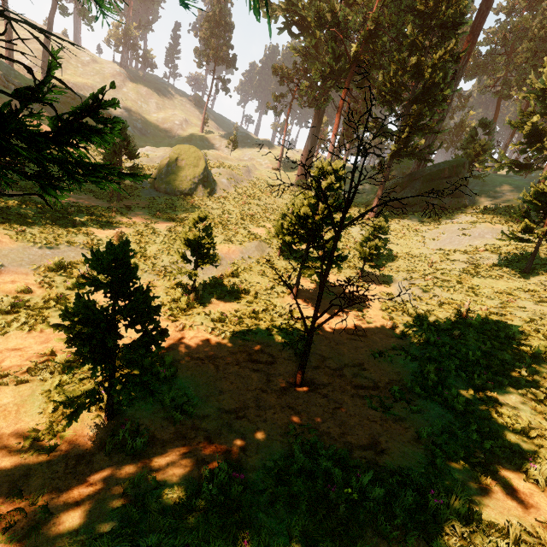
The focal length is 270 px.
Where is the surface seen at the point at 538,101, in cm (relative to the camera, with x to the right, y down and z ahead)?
(2254, -1463, 2323)

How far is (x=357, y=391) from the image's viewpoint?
7465 millimetres

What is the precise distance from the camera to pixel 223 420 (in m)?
5.94

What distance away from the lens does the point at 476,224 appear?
22188 mm

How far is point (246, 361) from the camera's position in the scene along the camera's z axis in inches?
317

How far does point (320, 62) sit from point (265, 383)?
44698 millimetres

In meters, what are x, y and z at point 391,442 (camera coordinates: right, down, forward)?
(2.58, 3.68, 5.97)

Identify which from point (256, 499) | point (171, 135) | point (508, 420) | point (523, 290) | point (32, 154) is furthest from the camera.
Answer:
point (171, 135)

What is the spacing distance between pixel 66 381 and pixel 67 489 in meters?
2.66

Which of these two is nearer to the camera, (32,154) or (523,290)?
(32,154)

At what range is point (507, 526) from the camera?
4.29m

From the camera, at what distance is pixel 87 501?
4.08 metres

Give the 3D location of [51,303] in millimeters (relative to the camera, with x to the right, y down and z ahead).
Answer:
(-7457, 1020, 9195)

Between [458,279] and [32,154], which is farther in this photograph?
[458,279]

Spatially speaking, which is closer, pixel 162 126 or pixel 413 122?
pixel 413 122

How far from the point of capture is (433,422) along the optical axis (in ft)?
21.6

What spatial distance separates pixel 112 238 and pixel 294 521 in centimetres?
1490

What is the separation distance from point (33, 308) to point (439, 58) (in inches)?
1273

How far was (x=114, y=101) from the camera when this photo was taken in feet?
17.5

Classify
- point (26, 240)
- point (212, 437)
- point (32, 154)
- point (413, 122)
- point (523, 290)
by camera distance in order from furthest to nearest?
1. point (413, 122)
2. point (523, 290)
3. point (26, 240)
4. point (212, 437)
5. point (32, 154)

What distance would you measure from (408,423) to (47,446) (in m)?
7.40

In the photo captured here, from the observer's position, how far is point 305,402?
686cm

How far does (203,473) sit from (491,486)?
5.19 meters
